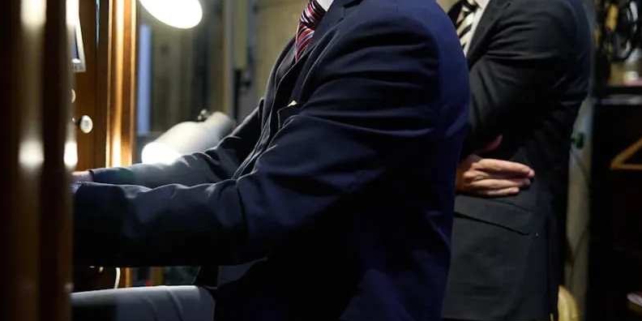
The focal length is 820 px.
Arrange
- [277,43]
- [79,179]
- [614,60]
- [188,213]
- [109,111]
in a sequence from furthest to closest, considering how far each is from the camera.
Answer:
[277,43] > [614,60] > [109,111] > [79,179] > [188,213]

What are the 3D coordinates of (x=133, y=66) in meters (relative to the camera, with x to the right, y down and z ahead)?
(-0.35, -0.17, 1.53)

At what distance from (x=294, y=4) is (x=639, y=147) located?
1306mm

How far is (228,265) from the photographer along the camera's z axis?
38.1 inches

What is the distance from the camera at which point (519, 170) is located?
153 cm

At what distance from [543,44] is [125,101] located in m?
0.78

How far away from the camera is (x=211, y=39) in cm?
314

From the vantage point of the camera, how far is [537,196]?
1.55m

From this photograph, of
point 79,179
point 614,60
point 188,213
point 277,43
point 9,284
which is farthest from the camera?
point 277,43

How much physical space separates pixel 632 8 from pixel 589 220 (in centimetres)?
73

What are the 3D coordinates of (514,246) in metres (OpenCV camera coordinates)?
(0.36, 0.16, 1.52)

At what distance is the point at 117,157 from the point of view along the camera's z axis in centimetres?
151

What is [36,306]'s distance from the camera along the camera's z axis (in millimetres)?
527

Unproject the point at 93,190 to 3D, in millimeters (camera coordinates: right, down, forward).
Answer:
(-237, 31, 859)

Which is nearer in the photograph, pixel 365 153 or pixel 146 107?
pixel 365 153

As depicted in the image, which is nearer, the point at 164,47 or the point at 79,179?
the point at 79,179

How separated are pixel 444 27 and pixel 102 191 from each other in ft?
1.47

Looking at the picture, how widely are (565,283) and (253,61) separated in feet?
4.71

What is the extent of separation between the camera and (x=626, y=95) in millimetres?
2673

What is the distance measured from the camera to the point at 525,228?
60.1 inches

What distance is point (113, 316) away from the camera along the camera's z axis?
112cm

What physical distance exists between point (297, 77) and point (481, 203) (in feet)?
2.05

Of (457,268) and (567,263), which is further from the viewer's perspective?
(567,263)
